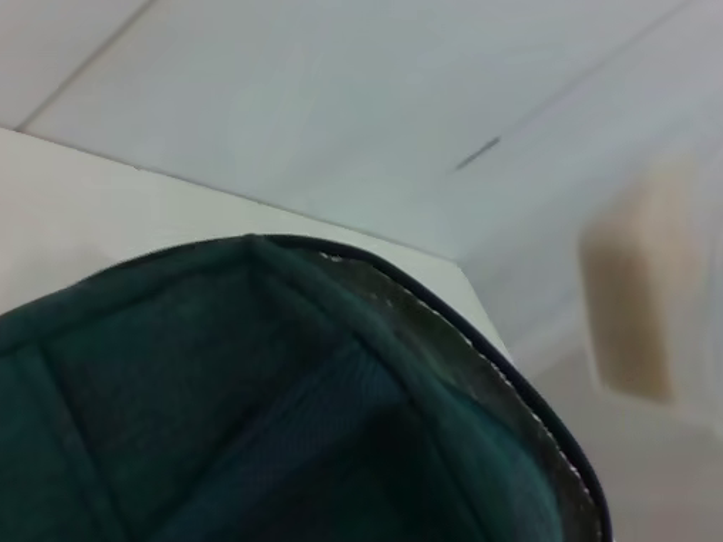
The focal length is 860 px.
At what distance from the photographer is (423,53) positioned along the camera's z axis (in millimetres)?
548

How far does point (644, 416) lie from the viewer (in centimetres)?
157.8

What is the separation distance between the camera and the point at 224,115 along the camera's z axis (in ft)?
1.724

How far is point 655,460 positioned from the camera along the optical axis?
63.16 inches

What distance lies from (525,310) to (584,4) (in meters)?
0.698

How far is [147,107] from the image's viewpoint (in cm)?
48.7

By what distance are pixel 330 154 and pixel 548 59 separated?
0.549ft

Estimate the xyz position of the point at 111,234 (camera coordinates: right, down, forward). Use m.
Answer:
(-0.142, -0.021, 0.487)

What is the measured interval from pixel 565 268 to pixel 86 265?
763mm

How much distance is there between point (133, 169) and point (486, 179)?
0.343 m

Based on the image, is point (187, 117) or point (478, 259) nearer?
point (187, 117)

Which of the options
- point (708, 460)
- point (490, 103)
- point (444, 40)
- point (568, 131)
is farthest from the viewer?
point (708, 460)

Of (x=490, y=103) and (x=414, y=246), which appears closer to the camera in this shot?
(x=490, y=103)

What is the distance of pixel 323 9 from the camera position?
1.541 ft

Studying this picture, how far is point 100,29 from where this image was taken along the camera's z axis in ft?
1.365

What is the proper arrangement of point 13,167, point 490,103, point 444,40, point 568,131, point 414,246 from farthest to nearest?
1. point 414,246
2. point 568,131
3. point 490,103
4. point 444,40
5. point 13,167

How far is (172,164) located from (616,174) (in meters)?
0.499

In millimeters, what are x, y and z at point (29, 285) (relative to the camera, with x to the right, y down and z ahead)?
(-159, 7, 411)

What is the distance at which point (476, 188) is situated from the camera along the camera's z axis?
2.555 ft

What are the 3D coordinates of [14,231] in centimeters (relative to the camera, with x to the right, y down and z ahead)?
(-17.1, -2.0, 42.3)

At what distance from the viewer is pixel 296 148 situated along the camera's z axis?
59.6 cm

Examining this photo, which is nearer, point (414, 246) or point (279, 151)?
point (279, 151)

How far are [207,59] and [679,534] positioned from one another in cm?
145.1
